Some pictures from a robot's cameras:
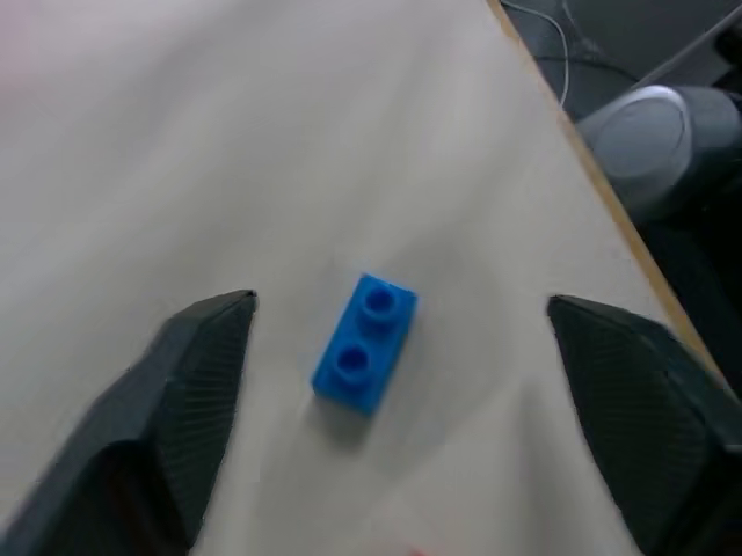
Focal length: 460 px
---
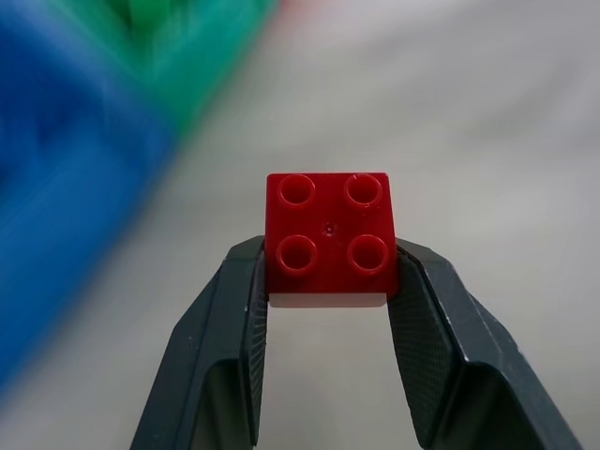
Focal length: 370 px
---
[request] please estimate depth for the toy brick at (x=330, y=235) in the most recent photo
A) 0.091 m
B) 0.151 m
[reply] A) 0.091 m
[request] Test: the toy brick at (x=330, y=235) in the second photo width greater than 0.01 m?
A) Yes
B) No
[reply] A) Yes
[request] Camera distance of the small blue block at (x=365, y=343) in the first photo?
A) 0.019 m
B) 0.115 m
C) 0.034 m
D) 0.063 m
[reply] B) 0.115 m
